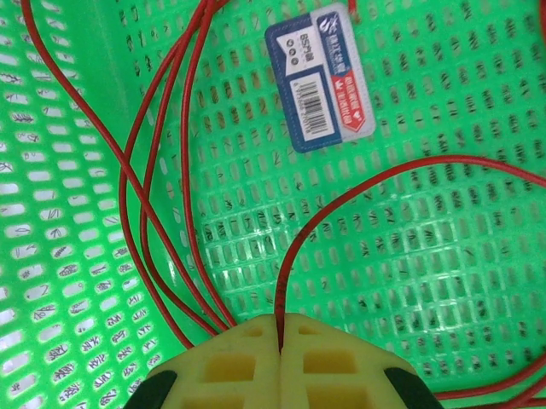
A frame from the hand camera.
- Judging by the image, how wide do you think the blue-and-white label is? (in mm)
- 34 mm
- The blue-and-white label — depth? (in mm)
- 136 mm
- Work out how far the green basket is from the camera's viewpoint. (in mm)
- 139 mm
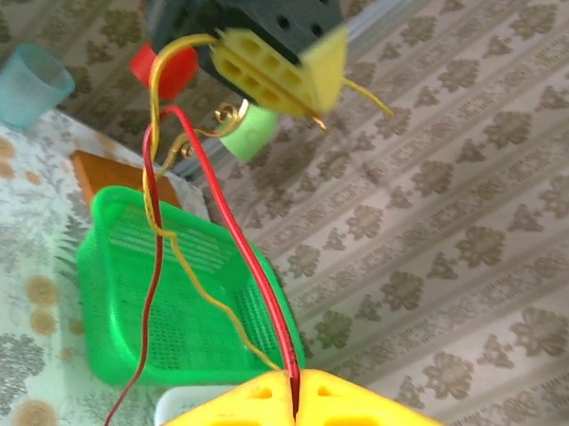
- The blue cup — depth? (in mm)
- 526 mm
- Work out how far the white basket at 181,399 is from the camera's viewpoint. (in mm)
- 414 mm
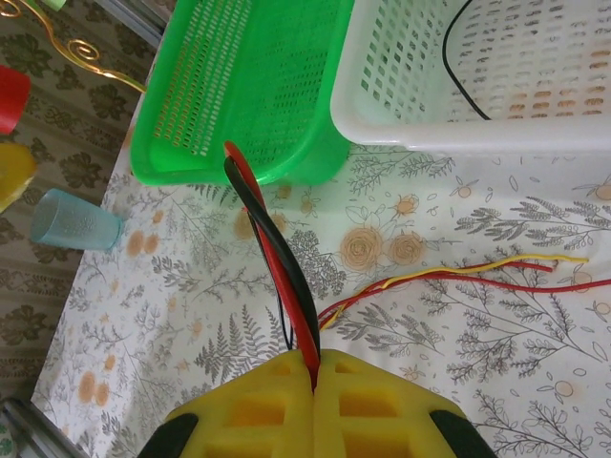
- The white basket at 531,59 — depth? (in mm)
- 290 mm
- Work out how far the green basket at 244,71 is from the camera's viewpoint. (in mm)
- 499 mm
